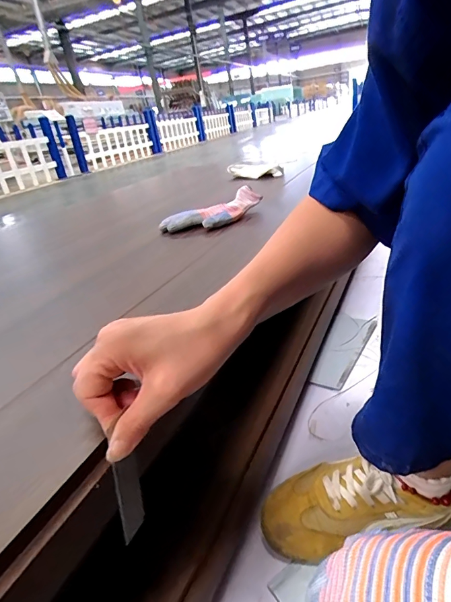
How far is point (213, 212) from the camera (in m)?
0.718
